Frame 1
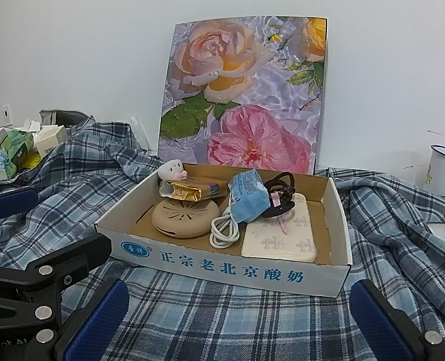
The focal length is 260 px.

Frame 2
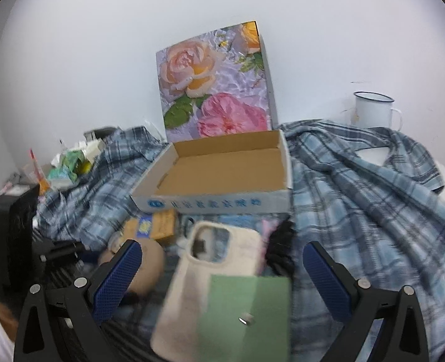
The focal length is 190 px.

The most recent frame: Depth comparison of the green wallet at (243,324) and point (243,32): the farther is point (243,32).
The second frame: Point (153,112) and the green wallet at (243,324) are 64.3 cm apart.
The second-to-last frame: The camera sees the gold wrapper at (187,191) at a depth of 30.7 cm.
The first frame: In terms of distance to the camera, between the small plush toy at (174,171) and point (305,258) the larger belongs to the small plush toy at (174,171).
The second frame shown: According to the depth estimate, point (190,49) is 41.5 cm from the camera.
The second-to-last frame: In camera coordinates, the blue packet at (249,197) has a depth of 27.7 cm.
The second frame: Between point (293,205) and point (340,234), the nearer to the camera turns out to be point (340,234).
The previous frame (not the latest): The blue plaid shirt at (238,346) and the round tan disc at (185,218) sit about 16.3 cm from each other.
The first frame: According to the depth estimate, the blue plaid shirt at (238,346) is 16.2 cm from the camera.
